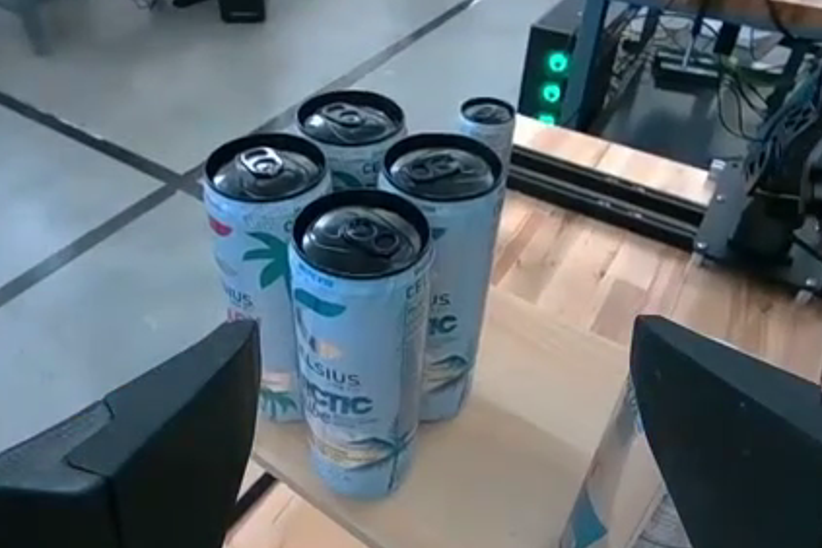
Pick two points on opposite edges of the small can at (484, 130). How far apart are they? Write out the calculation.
Actual span: about 5.3 cm
Edges: (459, 127), (511, 135)
Apparent span = sqrt((511 - 459)^2 + (135 - 127)^2) = 53 px
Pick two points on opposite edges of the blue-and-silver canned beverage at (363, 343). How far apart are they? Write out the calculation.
Actual span: about 5.1 cm
Edges: (298, 343), (422, 343)
Apparent span = 422 - 298 = 124 px
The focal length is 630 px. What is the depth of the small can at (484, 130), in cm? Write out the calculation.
Depth = focal length * actual span / apparent span = 630 * 5.3 / 53 = 63.0 cm
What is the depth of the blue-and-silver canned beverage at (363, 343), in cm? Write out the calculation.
Depth = focal length * actual span / apparent span = 630 * 5.1 / 124 = 25.9 cm
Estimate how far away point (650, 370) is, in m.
0.10
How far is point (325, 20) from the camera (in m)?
3.57
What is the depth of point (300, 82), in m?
2.97
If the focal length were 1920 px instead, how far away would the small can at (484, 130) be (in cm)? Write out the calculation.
Depth = focal length * actual span / apparent span = 1920 * 5.3 / 53 = 192.0 cm
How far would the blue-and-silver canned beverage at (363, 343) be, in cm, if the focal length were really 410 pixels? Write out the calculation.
Depth = focal length * actual span / apparent span = 410 * 5.1 / 124 = 16.9 cm
